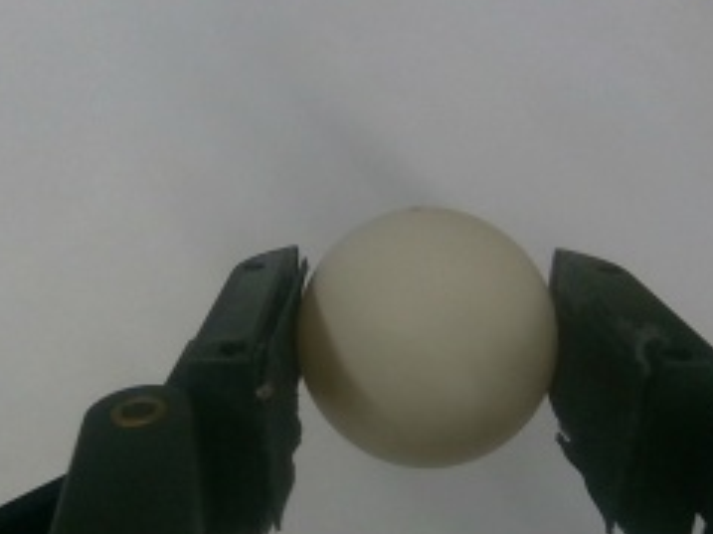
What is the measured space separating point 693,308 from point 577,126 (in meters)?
0.092

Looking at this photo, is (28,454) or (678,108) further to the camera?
(678,108)

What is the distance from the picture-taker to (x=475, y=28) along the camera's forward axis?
0.985ft

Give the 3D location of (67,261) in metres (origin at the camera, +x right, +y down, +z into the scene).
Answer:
(-0.110, -0.002, 0.247)

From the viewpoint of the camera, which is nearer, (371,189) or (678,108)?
(371,189)

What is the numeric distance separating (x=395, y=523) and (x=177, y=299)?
11.4 cm

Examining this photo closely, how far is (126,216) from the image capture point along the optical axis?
255mm

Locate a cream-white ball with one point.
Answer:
(428,338)

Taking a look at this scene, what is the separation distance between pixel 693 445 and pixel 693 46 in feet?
0.967

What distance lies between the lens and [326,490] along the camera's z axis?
230 mm

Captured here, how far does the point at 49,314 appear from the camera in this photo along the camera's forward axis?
9.45 inches

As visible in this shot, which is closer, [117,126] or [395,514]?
[395,514]

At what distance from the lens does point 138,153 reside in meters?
0.264

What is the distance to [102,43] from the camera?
27.9 centimetres

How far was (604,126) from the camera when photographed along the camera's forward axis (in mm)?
290

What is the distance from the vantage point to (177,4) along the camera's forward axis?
0.947 ft

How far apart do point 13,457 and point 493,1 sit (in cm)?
27.8

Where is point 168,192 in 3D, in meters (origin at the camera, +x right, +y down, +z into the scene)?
(-0.075, -0.030, 0.260)
